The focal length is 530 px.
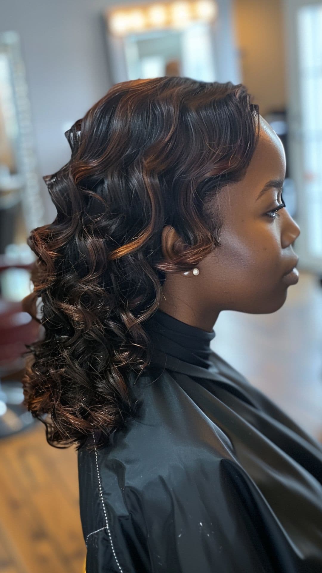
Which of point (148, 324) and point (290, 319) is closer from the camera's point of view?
point (148, 324)

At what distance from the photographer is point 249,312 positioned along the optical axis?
2.42 feet

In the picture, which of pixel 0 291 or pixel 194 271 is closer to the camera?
pixel 194 271

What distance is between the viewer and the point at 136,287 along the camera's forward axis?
2.12 ft

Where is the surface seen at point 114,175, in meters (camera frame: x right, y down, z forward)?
(-0.05, -0.13, 0.61)

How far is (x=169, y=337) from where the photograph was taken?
27.7 inches

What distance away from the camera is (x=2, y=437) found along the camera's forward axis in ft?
8.09

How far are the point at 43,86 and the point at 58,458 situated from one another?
8.07 ft

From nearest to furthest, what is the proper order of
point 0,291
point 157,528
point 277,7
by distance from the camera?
1. point 157,528
2. point 0,291
3. point 277,7

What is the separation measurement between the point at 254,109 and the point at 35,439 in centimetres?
212

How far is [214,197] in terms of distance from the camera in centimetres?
63

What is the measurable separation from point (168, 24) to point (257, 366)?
2.53 m

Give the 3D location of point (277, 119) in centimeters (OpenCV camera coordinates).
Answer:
(137, -196, 623)

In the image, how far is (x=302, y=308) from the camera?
350 centimetres

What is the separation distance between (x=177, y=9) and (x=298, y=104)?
1134mm

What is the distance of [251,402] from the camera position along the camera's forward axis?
0.84 metres

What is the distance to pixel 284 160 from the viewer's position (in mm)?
669

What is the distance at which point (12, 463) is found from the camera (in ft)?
7.35

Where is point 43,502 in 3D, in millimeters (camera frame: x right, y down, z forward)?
(-434, 794, 1950)

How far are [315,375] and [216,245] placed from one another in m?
2.12

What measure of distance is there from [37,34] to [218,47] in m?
1.32

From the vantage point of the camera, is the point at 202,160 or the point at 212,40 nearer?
the point at 202,160

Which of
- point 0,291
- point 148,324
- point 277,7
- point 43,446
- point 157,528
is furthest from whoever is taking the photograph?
point 277,7
